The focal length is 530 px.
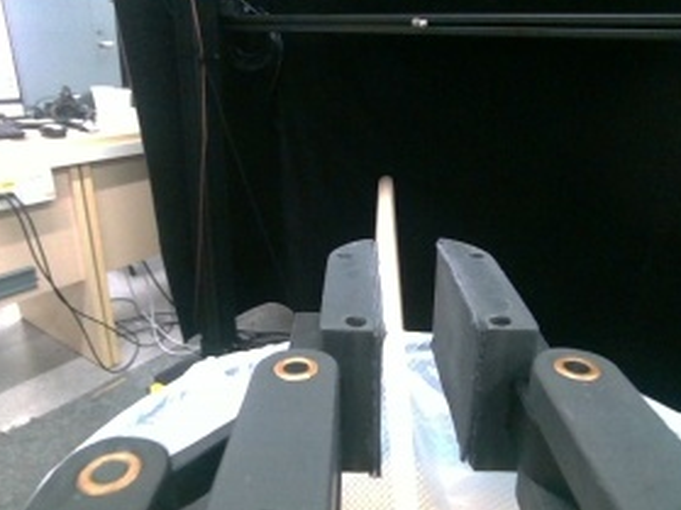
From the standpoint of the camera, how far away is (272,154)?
4.832ft

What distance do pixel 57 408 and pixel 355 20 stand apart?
50.95 inches

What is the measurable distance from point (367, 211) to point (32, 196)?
33.49 inches

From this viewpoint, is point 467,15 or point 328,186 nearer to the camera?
point 467,15

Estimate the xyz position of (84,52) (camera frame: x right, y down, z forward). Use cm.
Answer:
(-198.7, -157.4, 410.9)

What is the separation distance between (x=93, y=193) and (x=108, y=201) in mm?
50

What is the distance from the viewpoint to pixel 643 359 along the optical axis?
3.279 feet

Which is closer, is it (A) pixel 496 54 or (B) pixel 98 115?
(A) pixel 496 54

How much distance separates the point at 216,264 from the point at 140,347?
20.60 inches

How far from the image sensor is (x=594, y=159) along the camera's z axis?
96.1 centimetres

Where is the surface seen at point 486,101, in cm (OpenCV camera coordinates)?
(29.4, -30.8, 105.2)

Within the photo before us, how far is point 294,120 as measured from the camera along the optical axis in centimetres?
138.8

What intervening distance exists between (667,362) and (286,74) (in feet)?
3.514

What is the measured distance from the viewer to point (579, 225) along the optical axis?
101.1 cm

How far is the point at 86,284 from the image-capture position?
154.9 centimetres

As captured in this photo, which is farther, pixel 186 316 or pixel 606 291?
pixel 186 316

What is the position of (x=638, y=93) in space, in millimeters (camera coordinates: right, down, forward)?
(509, -275, 888)

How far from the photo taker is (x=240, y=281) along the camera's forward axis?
5.177ft

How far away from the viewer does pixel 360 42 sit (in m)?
1.185

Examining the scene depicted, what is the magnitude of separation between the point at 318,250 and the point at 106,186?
0.633m

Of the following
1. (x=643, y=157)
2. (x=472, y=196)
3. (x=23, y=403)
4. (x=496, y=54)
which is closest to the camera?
(x=643, y=157)

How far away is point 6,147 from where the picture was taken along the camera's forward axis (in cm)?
131.5

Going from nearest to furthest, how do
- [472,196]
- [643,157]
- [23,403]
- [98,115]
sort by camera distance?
1. [643,157]
2. [472,196]
3. [23,403]
4. [98,115]
